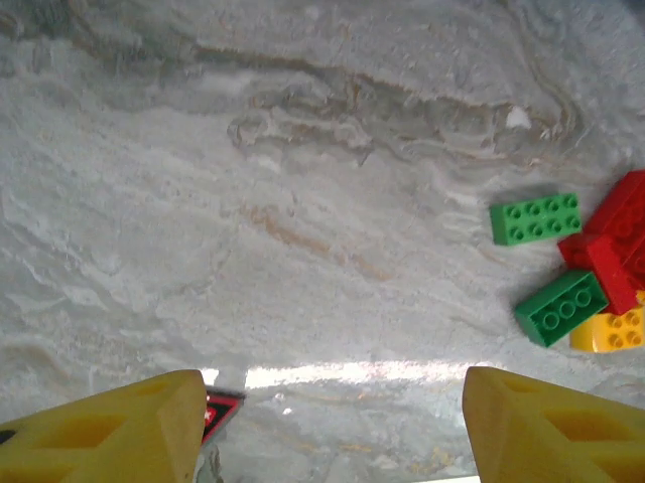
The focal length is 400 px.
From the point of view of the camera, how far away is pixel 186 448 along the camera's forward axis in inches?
3.27

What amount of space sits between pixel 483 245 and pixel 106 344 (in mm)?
293

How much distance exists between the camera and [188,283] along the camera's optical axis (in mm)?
285

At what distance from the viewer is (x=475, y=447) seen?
8.7 centimetres

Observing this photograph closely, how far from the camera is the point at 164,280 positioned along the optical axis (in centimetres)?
28.3

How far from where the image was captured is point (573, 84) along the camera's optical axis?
0.320 metres

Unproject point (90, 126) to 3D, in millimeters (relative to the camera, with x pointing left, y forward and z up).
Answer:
(164, 271, 80)

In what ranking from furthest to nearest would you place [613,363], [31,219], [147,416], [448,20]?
1. [613,363]
2. [448,20]
3. [31,219]
4. [147,416]

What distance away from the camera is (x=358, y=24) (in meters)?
0.293

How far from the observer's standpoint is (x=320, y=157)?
29.4cm

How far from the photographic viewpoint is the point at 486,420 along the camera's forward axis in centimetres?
8.0

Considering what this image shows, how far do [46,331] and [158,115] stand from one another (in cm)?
17.1

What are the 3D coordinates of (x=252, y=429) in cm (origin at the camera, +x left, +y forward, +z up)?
(5.7, 29.7, -14.1)

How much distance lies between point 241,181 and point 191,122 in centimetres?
5.4

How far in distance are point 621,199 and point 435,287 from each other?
164mm

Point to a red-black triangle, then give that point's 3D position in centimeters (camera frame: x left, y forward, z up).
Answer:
(224, 411), at (7.5, 28.6, -12.3)

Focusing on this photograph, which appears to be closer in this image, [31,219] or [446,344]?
[31,219]

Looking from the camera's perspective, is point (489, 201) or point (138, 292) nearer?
point (138, 292)
